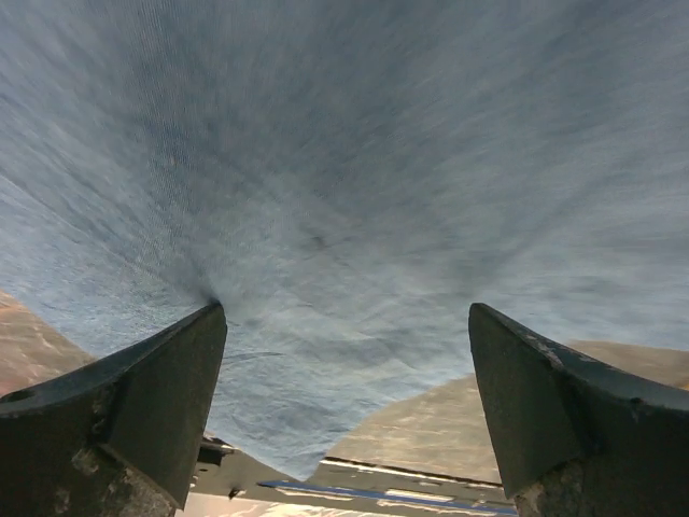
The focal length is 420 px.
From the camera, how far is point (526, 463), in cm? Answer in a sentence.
In camera coordinates, point (526, 463) has a depth of 9.9 centimeters.
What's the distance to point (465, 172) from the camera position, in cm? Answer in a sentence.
The distance between the lens and point (465, 172) is 11.8 centimeters.
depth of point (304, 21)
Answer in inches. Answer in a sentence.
Seen from the camera, point (304, 21) lies at a depth of 3.5 inches.
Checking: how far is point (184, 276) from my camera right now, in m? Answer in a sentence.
The estimated depth of point (184, 276) from the camera is 0.151 meters.
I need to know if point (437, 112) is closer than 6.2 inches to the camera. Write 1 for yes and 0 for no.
1
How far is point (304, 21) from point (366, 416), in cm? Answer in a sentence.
The vector from point (304, 21) to point (366, 416) has a length of 21.1 centimeters.
